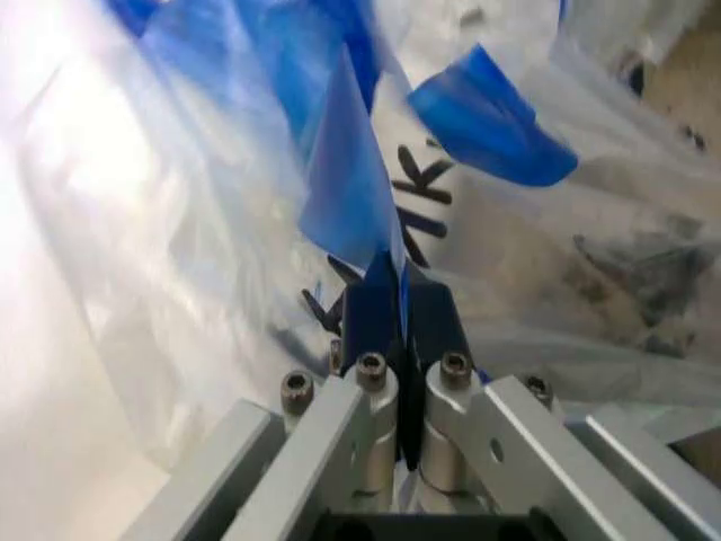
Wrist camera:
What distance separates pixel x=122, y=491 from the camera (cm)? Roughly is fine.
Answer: 28 centimeters, roughly.
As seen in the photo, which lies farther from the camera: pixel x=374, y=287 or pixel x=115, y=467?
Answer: pixel x=115, y=467
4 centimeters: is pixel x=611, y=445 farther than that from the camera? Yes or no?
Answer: Yes.
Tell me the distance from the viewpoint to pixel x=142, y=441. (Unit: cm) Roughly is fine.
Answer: I'd say 29 centimeters.
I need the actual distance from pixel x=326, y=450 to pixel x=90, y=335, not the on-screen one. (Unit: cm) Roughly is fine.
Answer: Approximately 25 centimeters.
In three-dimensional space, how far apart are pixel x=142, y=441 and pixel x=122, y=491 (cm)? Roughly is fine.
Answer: Just about 3 centimeters.
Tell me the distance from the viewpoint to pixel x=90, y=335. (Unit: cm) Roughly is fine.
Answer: I'd estimate 24 centimeters.
